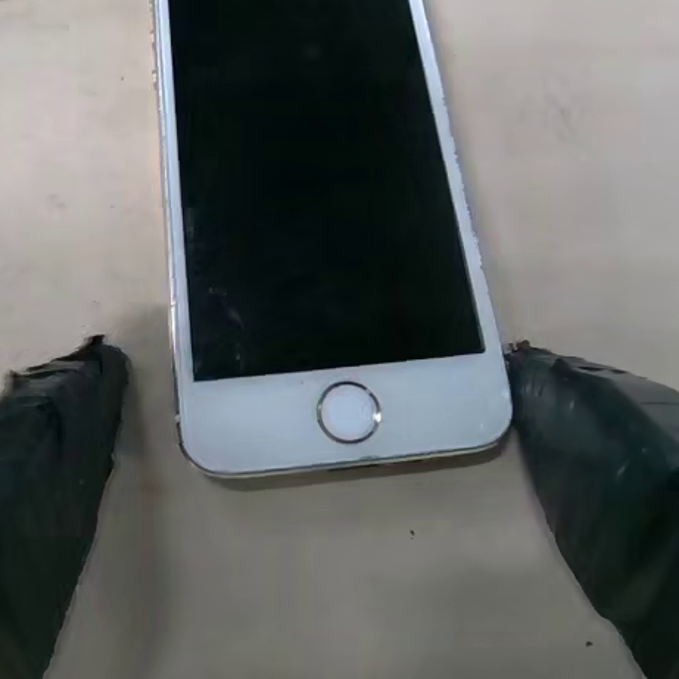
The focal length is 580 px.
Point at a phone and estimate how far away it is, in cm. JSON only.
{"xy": [335, 332], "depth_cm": 9.3}
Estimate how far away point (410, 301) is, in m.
0.094
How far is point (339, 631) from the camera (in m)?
0.087
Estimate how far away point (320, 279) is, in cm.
9.7
